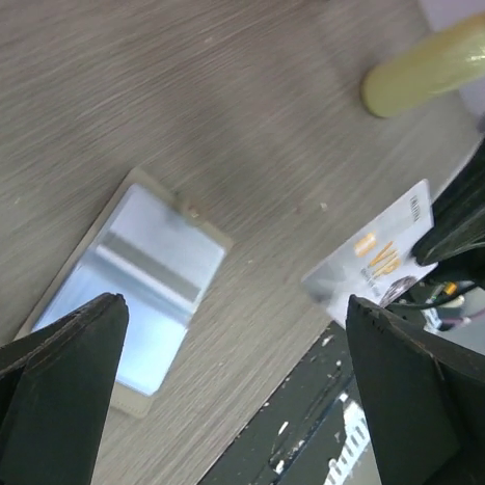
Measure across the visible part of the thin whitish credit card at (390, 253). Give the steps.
True size ≈ 5.3 cm
Endpoints: (325, 307), (432, 220)
Apparent size = sqrt((432 - 325)^2 + (307 - 220)^2) = 138 px
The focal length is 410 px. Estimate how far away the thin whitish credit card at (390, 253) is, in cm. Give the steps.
Distance from the camera = focal length * true size / apparent size = 410 * 5.3 / 138 = 15.7 cm
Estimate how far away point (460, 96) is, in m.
0.602
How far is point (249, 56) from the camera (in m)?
0.390
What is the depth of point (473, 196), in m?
0.154
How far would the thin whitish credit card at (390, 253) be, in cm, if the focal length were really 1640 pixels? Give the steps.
Distance from the camera = focal length * true size / apparent size = 1640 * 5.3 / 138 = 63.0 cm
